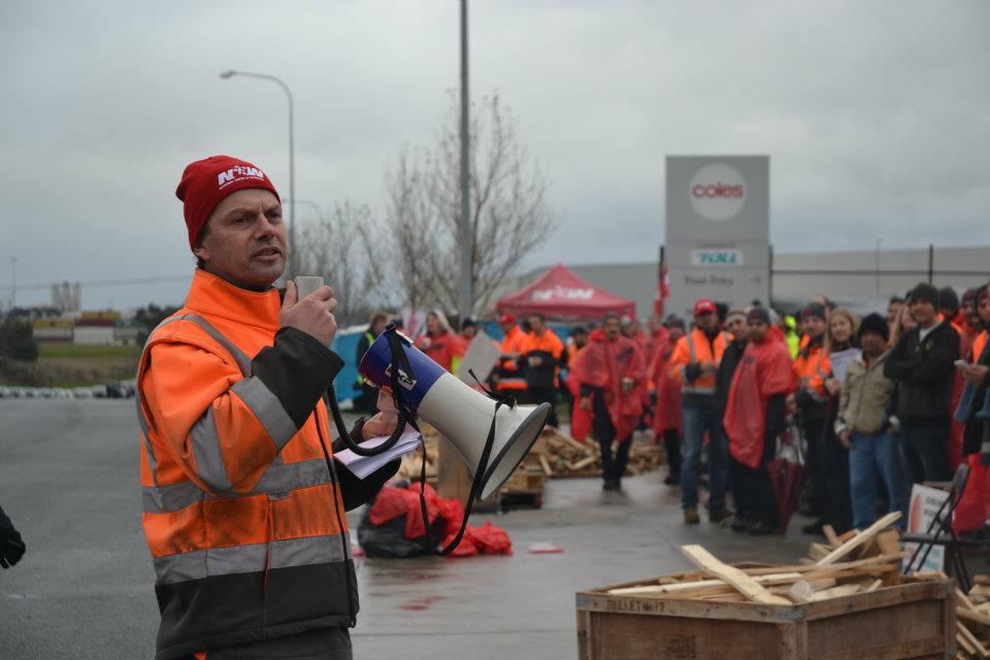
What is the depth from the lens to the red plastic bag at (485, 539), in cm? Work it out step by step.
Opposite edges: (465, 539), (511, 539)
Actual size across the line of sight ≈ 35.8 cm
Apparent size = 511 - 465 = 46 px
Focal length ≈ 1370 px
Distance from the camera = focal length × actual size / apparent size = 1370 × 35.8 / 46 = 1066.2 cm
